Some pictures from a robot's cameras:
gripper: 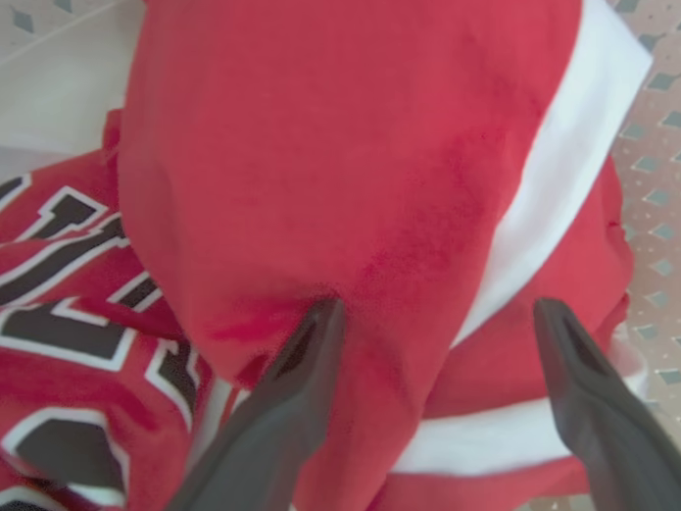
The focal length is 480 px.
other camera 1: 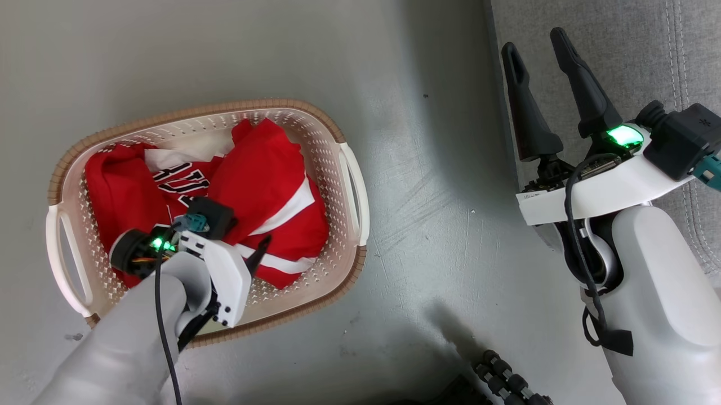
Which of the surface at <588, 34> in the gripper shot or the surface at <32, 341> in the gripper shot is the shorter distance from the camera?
the surface at <588, 34> in the gripper shot
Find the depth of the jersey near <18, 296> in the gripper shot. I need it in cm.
roughly 12.7 cm
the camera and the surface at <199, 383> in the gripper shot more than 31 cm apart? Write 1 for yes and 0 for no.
0
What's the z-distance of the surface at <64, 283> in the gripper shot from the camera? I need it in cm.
roughly 13.1 cm
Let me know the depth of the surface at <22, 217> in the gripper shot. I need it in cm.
roughly 14.5 cm
